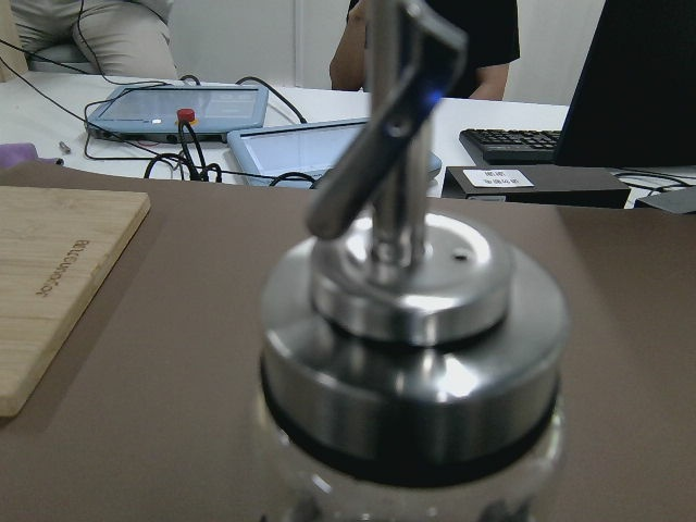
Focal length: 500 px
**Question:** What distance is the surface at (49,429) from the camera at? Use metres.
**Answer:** 0.276 m.

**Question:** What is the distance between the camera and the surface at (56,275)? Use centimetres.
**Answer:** 35.8 cm.

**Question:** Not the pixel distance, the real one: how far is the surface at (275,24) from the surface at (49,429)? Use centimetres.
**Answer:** 223.5 cm.

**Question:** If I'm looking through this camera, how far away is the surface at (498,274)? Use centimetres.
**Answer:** 16.5 cm.

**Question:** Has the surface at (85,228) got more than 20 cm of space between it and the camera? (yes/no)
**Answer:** Yes.

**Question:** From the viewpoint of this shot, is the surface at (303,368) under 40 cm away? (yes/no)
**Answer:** Yes.

